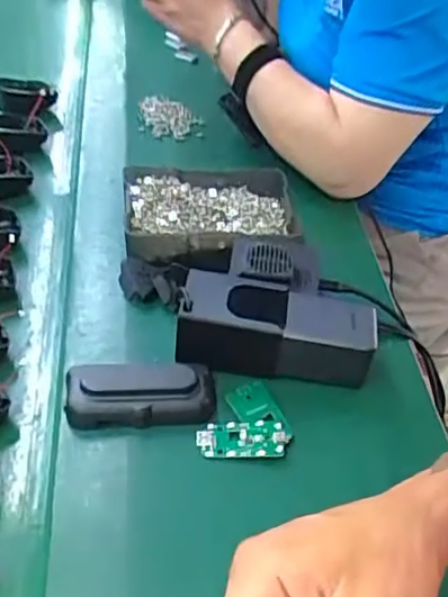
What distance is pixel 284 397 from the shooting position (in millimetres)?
504

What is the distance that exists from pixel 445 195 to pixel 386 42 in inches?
8.45

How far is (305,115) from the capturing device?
2.549 feet

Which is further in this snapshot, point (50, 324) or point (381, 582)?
point (50, 324)

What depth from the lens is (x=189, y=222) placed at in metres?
0.65

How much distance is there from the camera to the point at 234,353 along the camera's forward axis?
50.9cm

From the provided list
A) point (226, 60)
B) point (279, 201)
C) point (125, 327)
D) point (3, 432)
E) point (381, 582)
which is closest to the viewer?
point (381, 582)

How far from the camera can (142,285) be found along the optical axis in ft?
1.91

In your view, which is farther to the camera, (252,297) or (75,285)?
(75,285)

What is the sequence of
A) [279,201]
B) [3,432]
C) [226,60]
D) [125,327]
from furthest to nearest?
1. [226,60]
2. [279,201]
3. [125,327]
4. [3,432]

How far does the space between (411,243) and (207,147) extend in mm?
278

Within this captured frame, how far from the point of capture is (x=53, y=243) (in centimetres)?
65.3

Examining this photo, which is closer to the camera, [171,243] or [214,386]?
[214,386]

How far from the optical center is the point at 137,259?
1.920ft

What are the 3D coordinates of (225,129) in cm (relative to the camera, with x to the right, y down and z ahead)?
(0.5, -19.6, 79.9)

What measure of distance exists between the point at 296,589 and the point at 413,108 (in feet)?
1.85

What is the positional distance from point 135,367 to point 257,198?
250 millimetres

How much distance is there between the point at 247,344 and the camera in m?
0.50

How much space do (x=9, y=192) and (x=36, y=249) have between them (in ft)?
0.27

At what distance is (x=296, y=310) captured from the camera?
19.76 inches

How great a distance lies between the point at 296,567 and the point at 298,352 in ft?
0.92

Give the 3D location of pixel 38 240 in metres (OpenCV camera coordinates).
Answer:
(-0.175, -0.053, 0.656)

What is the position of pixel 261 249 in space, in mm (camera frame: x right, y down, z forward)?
(34, -41, 561)
